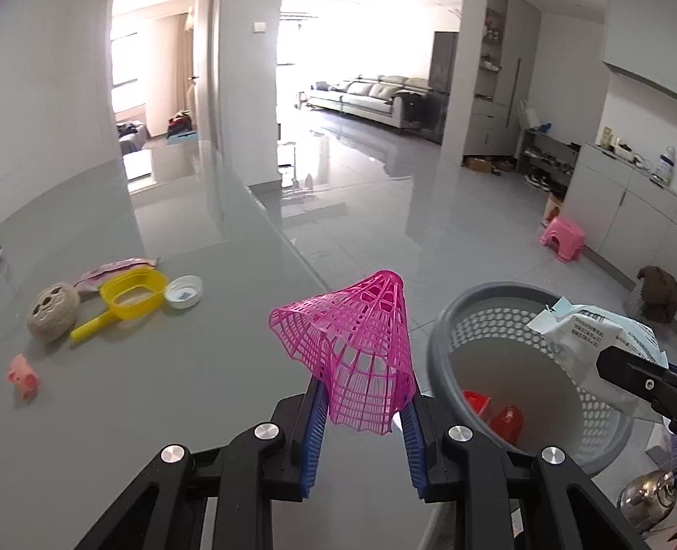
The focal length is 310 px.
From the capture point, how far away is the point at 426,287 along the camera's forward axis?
1483mm

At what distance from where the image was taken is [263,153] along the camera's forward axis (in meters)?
2.212

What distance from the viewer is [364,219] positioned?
2.033 m

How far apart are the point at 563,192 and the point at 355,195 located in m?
2.425

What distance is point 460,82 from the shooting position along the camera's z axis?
2.791 m

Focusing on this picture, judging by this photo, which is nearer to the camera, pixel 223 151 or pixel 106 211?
pixel 106 211

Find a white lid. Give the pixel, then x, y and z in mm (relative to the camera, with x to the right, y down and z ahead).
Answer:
(184,291), at (-164, 16, 303)

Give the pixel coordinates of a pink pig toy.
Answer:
(23, 376)

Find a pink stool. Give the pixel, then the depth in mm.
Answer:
(563, 237), 1723 mm

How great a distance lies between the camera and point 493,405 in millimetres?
395

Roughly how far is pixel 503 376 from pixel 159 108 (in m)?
6.223

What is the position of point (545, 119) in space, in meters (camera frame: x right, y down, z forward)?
(2.552, -2.037, 2.948)

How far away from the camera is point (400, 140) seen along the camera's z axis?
392.3 centimetres

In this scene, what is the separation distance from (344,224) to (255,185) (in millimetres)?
887

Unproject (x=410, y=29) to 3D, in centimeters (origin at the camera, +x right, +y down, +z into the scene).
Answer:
(103.2, -394.6, 373.7)

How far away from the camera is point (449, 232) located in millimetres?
1935

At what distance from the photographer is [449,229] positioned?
1.976m

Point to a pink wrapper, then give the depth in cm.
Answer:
(114, 271), 30.1 cm

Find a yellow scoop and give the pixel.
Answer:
[128,298]

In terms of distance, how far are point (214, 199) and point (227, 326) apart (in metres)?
0.301

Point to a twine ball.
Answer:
(53,311)

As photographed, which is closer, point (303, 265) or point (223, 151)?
point (303, 265)

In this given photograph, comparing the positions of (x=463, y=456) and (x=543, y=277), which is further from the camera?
(x=543, y=277)
